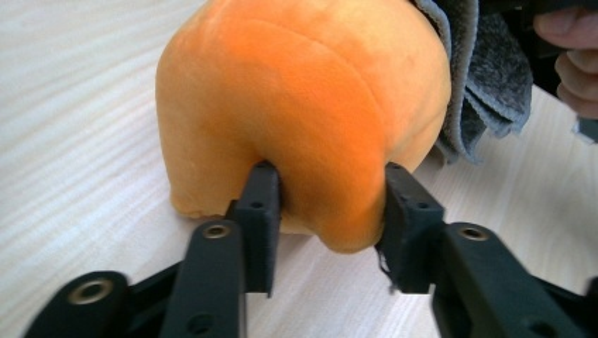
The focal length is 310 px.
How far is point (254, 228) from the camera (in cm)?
7.4
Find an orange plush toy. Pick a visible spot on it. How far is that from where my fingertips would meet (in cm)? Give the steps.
Where the fingertips would meet: at (326, 186), depth ~ 11.2 cm
Orange plush toy: at (303, 111), depth ~ 8.2 cm
Forward = object depth - fingertip depth = 8.2 - 11.2 = -3.0 cm
Right of the fingertips ~ -0.9 cm
Down from the fingertips ~ -2.2 cm
Straight-line distance = sqrt(forward**2 + right**2 + down**2) = sqrt((-3.0)**2 + (-0.9)**2 + (-2.2)**2) = 3.8 cm
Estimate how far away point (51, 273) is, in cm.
12.8
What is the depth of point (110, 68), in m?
0.20
